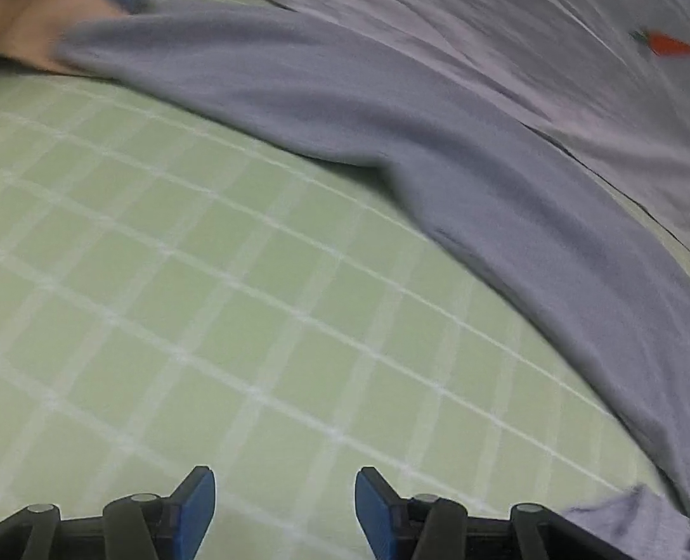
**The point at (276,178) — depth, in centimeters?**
28.0 cm

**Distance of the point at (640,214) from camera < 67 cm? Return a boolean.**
true

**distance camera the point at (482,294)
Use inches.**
10.7 in

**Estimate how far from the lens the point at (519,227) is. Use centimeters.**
32.4 cm

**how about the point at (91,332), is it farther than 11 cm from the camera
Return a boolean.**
true

